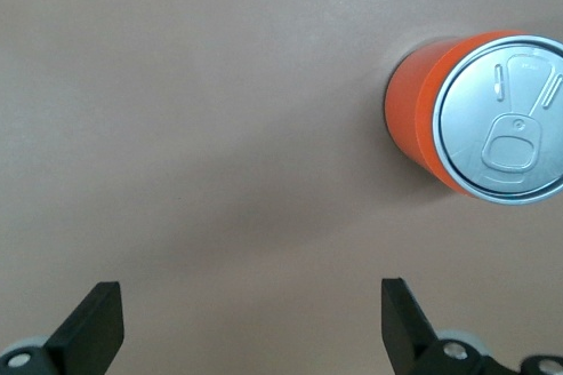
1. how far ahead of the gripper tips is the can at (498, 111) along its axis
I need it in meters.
Roughly 0.266 meters.
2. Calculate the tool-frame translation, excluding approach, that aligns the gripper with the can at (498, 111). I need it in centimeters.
22.3 centimeters right and 4.2 centimeters up.
